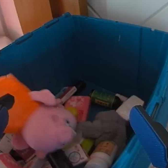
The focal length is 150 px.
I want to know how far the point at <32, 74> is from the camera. 0.465 meters
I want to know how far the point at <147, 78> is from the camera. 0.492 meters
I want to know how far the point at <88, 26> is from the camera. 0.513 meters
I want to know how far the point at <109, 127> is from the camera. 0.373 meters
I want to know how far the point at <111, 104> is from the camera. 0.527 meters
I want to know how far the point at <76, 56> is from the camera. 0.601 meters
